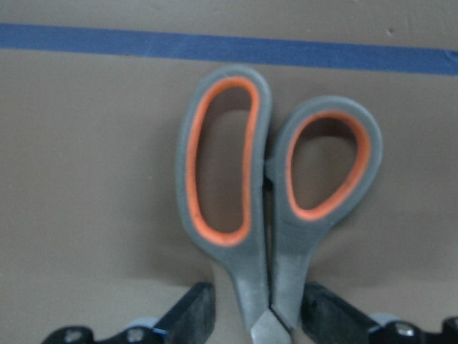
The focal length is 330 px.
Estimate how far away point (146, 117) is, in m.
0.138
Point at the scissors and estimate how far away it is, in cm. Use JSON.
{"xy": [269, 304], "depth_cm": 13.6}
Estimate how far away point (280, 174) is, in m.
0.131
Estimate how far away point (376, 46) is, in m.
0.133
